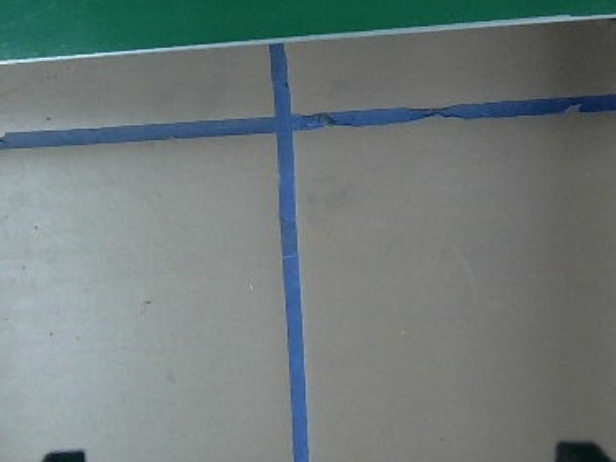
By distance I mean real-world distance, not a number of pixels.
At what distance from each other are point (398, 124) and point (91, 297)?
0.23m

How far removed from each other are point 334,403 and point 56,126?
25.4cm

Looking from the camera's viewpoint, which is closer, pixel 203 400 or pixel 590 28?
pixel 590 28

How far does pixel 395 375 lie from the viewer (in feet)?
1.68

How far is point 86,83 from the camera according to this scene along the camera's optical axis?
0.47 meters

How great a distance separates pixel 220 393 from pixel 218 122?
178 mm

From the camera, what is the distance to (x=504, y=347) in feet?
1.68

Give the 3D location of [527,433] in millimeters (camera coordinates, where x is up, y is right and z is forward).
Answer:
(-133, 144, 525)

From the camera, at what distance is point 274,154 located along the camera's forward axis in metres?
0.48

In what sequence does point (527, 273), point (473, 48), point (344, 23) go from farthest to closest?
1. point (527, 273)
2. point (473, 48)
3. point (344, 23)

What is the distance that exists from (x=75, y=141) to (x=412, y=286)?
0.23 meters

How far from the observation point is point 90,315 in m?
0.50

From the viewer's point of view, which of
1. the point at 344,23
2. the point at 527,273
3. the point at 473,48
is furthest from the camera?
the point at 527,273

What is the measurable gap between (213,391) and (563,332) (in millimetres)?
231

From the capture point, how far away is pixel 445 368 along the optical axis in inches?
20.23

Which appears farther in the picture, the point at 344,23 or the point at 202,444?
the point at 202,444

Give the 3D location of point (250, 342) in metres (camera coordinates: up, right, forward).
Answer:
(-0.073, -0.038, 0.505)

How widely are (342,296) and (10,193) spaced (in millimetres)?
222

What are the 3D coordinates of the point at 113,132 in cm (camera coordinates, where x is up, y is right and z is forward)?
(6.2, -12.2, 47.3)

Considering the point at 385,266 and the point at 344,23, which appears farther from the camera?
the point at 385,266

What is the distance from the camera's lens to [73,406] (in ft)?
1.67

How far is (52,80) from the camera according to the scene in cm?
46.5

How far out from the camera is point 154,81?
0.47m
